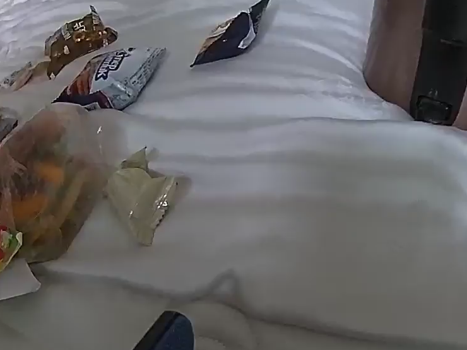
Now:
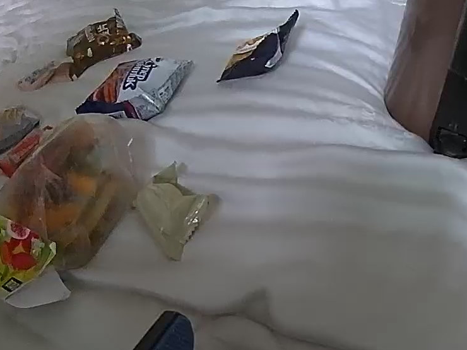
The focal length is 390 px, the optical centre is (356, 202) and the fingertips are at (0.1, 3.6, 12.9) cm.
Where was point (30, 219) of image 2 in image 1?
out of view
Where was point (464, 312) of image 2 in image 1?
[448, 286]
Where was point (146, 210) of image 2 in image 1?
[115, 196]
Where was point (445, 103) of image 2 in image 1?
[423, 70]
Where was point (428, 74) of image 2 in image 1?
[404, 42]
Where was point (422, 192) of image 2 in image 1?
[401, 161]
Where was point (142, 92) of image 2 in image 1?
[114, 81]
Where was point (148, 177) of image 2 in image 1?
[117, 163]
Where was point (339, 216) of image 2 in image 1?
[314, 191]
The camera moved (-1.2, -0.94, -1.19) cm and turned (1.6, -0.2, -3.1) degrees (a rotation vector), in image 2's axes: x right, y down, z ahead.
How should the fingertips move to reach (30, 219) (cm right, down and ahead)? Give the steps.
Same point in image 1: out of view, so can't triangulate
Depth by eye ≈ 14.0 cm
Right of the camera ≈ -15.8 cm
Down from the camera ≈ 0.8 cm
From the fingertips = (right, down, depth) - fingertips = (-15.8, 0.8, 14.0) - (0.1, 3.6, 12.9) = (-15.9, -2.8, 1.1) cm
Would the fingertips close on that exact spot? no
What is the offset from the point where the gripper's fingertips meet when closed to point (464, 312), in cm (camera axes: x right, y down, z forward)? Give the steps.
Same point in image 1: (448, 286)
Lens distortion: too large to triangulate
Depth by eye ≈ 17.7 cm
Right of the camera ≈ 5.2 cm
Down from the camera ≈ 5.3 cm
From the fingertips = (right, down, depth) - fingertips = (5.2, 5.3, 17.7) - (0.1, 3.6, 12.9) = (5.1, 1.7, 4.8) cm
Would the fingertips close on that exact spot? no
